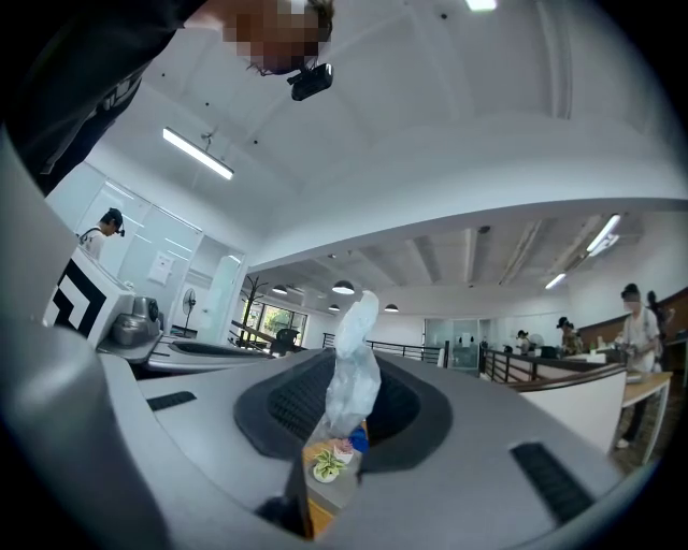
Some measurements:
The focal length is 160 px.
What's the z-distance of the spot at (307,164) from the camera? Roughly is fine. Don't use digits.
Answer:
two hundred fifty-two centimetres
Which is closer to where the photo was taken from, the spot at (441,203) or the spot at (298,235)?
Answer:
the spot at (441,203)
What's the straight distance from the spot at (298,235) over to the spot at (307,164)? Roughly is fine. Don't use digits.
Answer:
one hundred thirty-six centimetres
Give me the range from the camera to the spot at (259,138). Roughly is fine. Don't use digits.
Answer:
two hundred two centimetres
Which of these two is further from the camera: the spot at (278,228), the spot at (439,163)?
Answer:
the spot at (278,228)
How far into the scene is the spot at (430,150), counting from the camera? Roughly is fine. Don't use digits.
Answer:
one hundred forty-three centimetres
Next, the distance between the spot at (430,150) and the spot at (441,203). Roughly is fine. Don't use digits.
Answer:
eighty-four centimetres
